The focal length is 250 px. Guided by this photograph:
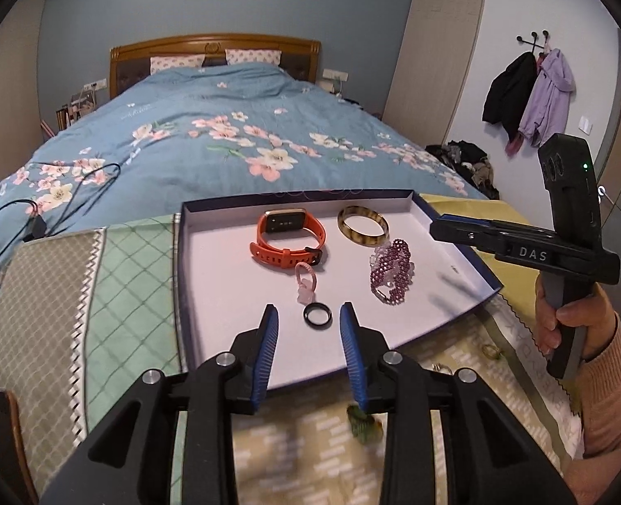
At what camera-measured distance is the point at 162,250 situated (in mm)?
213

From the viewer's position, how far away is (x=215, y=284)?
0.199m

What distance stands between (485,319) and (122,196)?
1.833 ft

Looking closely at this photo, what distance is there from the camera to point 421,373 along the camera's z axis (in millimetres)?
68

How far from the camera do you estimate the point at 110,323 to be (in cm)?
14.7

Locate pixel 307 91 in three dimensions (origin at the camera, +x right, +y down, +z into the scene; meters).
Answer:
(-0.021, -1.074, 1.449)

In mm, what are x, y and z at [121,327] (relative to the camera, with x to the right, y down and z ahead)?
(-146, 59, 149)

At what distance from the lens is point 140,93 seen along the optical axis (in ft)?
3.337

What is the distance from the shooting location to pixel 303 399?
0.147 meters

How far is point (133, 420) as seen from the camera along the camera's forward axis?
0.159 ft

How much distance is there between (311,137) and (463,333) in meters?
0.777

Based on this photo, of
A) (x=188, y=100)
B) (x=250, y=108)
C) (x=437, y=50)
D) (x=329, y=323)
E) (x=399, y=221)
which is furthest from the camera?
(x=437, y=50)

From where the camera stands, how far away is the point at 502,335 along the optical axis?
205 mm

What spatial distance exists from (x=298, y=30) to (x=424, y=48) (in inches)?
45.06

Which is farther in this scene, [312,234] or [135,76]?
[135,76]

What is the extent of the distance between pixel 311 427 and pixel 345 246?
7.00 inches

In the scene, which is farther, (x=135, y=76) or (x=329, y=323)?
(x=135, y=76)

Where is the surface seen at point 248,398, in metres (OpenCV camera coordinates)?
(-0.019, 0.044, 0.066)

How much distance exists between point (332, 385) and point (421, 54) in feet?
8.523

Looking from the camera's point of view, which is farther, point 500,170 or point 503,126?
point 500,170

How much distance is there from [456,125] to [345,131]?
52.64 inches

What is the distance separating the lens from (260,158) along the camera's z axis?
0.504 m

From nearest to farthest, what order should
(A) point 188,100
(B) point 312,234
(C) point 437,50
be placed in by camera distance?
(B) point 312,234 → (A) point 188,100 → (C) point 437,50
